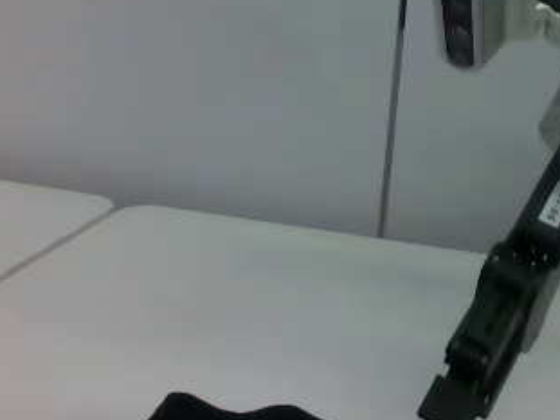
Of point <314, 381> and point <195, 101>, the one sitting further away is point <195, 101>.
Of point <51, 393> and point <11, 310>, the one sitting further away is point <11, 310>.
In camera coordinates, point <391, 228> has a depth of 86.6 cm.
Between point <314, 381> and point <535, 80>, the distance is 32.9 cm.
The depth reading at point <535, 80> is 80.5 cm.
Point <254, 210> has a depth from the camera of 88.9 cm.
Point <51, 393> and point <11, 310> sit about 11.2 cm from each other.
